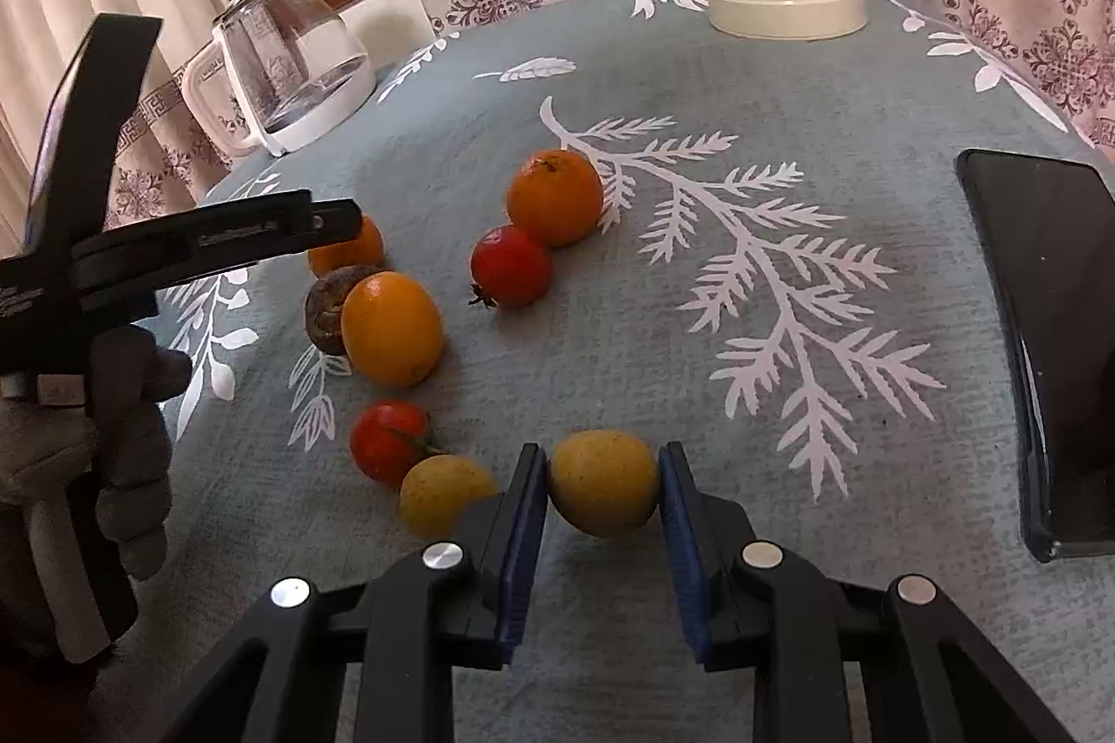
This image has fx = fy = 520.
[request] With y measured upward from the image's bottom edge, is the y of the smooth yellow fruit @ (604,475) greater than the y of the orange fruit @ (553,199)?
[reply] No.
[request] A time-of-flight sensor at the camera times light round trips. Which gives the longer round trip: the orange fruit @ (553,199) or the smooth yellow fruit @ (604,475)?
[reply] The orange fruit.
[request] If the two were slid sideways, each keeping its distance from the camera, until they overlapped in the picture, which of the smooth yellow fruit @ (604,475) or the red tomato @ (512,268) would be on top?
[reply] The smooth yellow fruit.
